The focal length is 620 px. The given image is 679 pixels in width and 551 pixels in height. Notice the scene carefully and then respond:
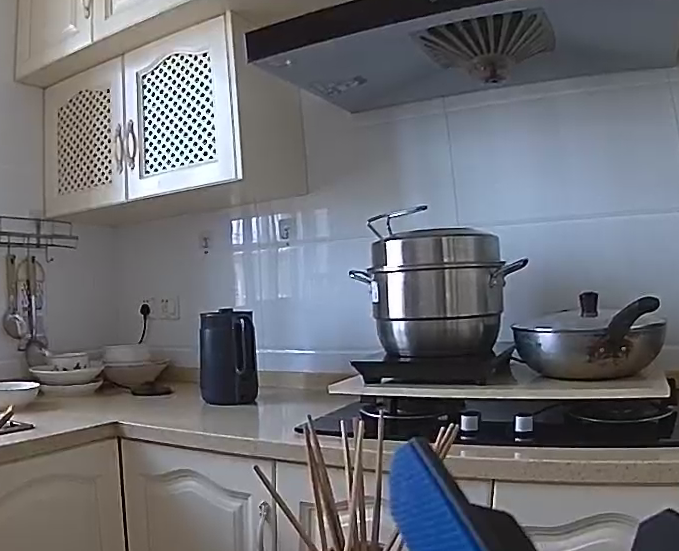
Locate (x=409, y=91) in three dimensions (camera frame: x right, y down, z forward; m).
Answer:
(0.190, -0.454, 1.495)

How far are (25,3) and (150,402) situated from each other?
1.311 metres

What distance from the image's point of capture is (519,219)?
1.448 metres

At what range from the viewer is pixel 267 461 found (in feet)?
3.513

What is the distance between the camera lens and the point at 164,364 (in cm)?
185.3

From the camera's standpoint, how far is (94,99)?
5.374ft

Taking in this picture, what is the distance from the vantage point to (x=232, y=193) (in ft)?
5.155

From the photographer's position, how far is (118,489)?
1.220 metres

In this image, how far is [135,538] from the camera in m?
1.229

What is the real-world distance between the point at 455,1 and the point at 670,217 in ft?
2.331

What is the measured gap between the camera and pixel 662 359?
128.4 cm

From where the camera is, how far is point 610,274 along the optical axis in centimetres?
134.7

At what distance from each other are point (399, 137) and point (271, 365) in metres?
0.734

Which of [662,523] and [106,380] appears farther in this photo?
[106,380]

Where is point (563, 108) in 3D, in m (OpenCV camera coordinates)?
(0.559, -0.392, 1.386)

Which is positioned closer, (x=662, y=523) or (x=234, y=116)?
(x=662, y=523)

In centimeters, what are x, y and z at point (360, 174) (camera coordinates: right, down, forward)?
(6.1, -26.7, 163.3)

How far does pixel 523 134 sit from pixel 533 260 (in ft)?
0.980

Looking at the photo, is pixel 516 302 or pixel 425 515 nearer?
pixel 425 515

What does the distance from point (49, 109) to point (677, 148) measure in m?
1.785

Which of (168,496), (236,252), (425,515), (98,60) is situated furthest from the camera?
(236,252)

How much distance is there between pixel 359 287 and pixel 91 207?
789 millimetres

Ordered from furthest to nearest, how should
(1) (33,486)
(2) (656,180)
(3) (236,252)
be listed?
(3) (236,252)
(2) (656,180)
(1) (33,486)
